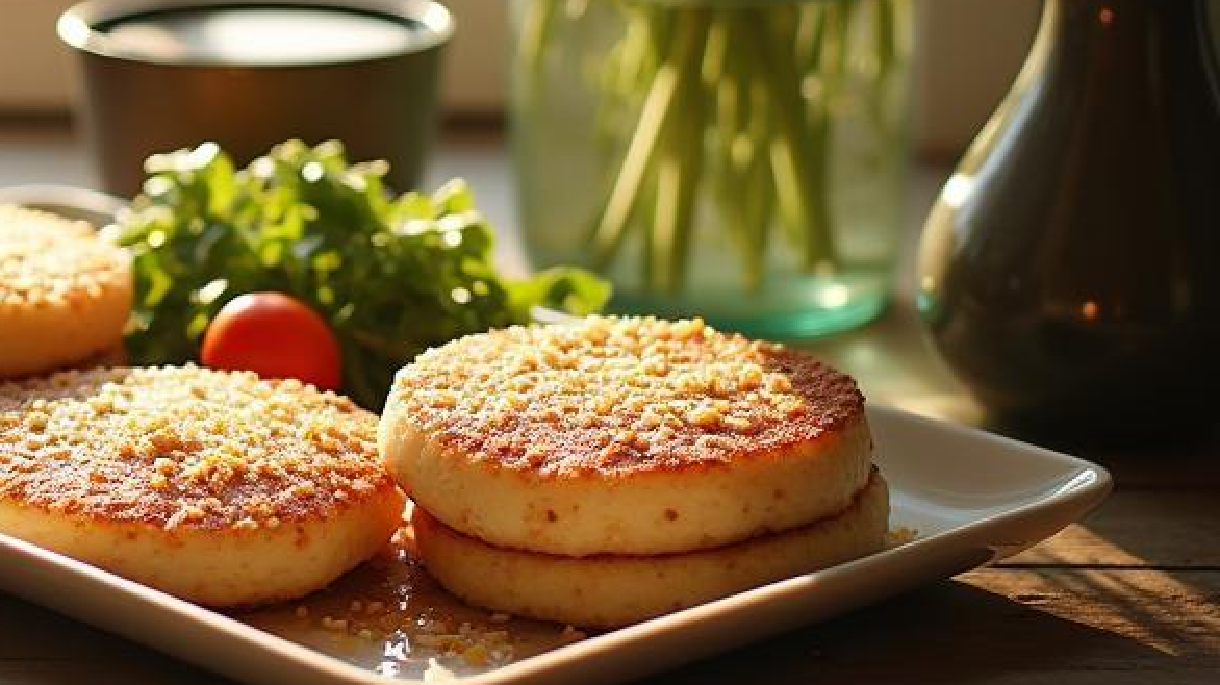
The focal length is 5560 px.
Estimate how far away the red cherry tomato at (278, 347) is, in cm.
123.0
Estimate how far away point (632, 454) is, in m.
1.110
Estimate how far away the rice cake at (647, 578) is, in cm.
110.4
